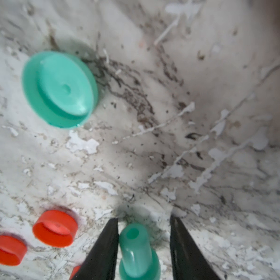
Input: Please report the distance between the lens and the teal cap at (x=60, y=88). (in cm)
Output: 6.3 cm.
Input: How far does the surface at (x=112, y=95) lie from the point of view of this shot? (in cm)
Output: 6.5 cm.
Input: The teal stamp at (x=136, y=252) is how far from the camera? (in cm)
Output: 8.6 cm.
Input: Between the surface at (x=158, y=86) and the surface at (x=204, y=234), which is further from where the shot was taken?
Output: The surface at (x=204, y=234).
